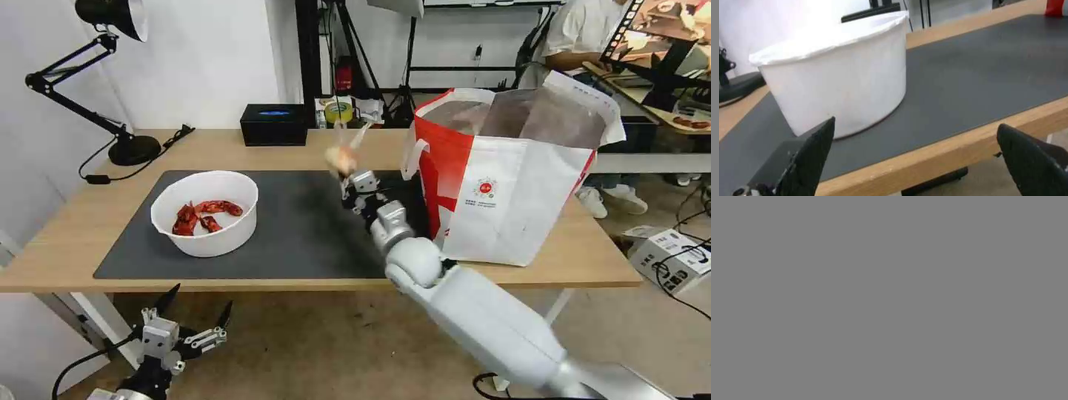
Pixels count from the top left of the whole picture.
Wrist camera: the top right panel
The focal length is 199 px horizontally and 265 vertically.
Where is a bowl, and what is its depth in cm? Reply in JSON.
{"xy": [839, 78], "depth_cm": 23.1}
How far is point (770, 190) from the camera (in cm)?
7.6
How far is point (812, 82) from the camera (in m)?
0.229
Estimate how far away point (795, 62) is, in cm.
21.5
